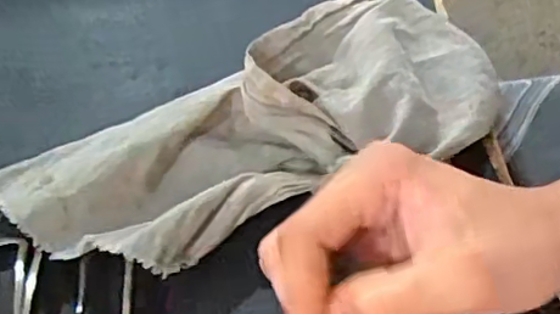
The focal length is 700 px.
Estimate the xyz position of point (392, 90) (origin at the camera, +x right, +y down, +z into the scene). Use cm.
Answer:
(5.0, -3.0, 30.9)

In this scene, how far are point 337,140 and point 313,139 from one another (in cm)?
1.1

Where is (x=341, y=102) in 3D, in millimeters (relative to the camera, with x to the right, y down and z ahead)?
(28, -24, 313)

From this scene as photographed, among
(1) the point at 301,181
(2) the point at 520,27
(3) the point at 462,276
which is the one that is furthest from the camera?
(2) the point at 520,27

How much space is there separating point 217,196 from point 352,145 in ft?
0.213

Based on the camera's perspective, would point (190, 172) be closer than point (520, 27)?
Yes

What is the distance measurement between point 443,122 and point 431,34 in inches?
2.02

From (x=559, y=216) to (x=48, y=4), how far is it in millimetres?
319

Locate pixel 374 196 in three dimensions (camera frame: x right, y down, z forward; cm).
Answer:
(3.3, 1.4, 24.3)

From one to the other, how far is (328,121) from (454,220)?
0.095 m

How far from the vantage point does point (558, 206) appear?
0.821 feet

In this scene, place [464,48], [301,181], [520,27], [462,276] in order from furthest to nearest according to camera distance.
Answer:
1. [520,27]
2. [464,48]
3. [301,181]
4. [462,276]

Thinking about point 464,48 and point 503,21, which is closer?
point 464,48

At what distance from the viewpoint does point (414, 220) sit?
23.3 cm

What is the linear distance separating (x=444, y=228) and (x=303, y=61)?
0.139m

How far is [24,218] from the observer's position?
0.305 m

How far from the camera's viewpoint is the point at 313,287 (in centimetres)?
23.5

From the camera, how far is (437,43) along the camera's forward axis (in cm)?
33.7

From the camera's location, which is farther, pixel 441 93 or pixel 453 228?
pixel 441 93

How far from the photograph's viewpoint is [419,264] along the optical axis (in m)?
0.225

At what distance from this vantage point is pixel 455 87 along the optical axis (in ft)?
1.051

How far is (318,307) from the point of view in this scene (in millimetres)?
234

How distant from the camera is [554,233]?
0.241 metres
